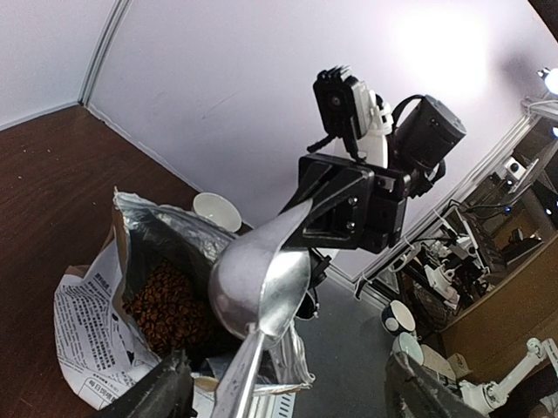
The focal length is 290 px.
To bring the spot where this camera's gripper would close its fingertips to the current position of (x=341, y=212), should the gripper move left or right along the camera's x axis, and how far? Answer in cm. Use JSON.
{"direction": "right", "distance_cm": 4.1}

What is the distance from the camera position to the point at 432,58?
1.814ft

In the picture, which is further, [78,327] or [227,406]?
[78,327]

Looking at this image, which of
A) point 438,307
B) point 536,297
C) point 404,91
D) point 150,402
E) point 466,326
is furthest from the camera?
point 466,326

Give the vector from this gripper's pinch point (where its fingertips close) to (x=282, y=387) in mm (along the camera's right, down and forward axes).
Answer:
(-4, 69, 93)

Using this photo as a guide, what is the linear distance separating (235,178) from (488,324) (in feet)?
9.168

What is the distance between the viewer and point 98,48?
61.1 cm

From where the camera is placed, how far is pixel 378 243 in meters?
0.233

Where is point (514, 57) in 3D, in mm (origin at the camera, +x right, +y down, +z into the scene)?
(562, -396, 497)

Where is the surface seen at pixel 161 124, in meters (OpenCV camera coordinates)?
(-0.343, -0.254, 0.728)

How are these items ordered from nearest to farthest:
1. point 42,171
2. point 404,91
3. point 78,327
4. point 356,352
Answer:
point 78,327 < point 42,171 < point 404,91 < point 356,352

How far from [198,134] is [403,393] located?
75.6 cm

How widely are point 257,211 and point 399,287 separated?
0.660 metres

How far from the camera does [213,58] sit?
63.1 centimetres

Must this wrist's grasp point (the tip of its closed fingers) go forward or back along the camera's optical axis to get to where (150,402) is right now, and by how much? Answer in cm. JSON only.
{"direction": "back", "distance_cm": 3.1}

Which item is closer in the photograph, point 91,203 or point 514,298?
point 91,203

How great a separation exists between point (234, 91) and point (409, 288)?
3.699 ft

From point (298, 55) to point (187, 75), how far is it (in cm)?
28.3

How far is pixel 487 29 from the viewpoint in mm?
484

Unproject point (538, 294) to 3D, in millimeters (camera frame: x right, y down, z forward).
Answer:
(2270, 698, 1913)

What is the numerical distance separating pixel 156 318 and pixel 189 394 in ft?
0.758

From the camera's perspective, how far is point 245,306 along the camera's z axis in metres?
0.119

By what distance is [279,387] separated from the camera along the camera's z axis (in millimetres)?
186

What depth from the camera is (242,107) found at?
681 mm

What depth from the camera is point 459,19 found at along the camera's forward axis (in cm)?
49.1

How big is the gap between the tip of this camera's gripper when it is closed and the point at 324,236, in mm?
130
